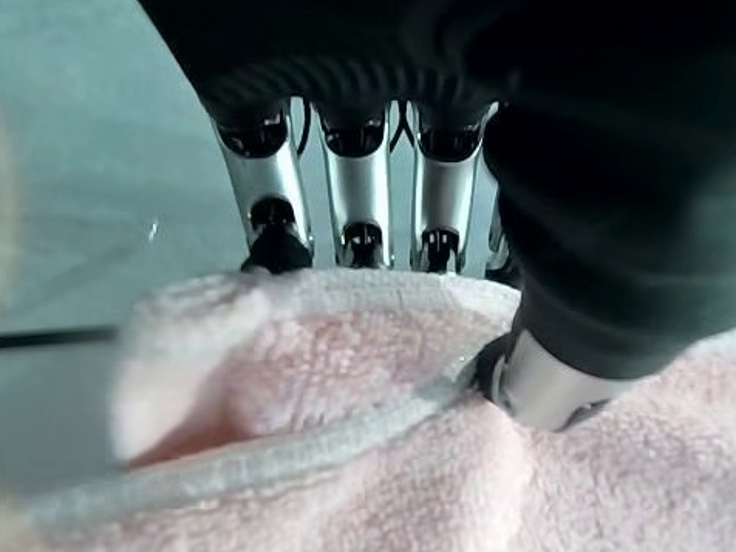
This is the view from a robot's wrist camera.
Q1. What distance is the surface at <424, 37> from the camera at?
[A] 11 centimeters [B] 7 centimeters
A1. [B] 7 centimeters

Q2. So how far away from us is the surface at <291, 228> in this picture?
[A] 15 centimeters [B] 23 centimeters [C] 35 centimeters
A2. [A] 15 centimeters

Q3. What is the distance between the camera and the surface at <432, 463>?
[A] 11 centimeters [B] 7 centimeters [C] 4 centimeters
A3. [A] 11 centimeters

